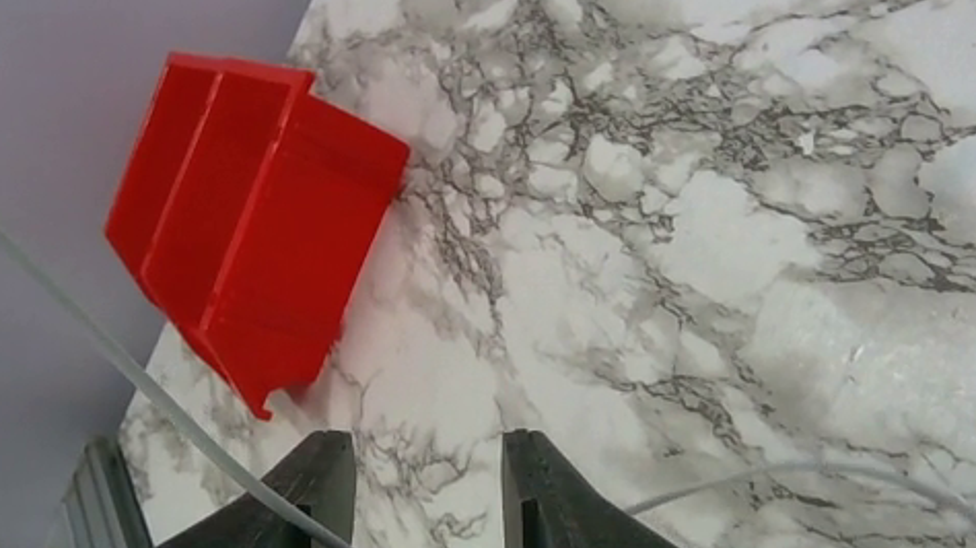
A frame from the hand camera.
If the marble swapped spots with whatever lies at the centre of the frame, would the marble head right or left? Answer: Left.
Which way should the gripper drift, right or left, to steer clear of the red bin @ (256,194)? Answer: Right.
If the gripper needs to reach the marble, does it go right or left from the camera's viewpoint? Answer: Right.
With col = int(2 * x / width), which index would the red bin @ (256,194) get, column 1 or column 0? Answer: Column 0.
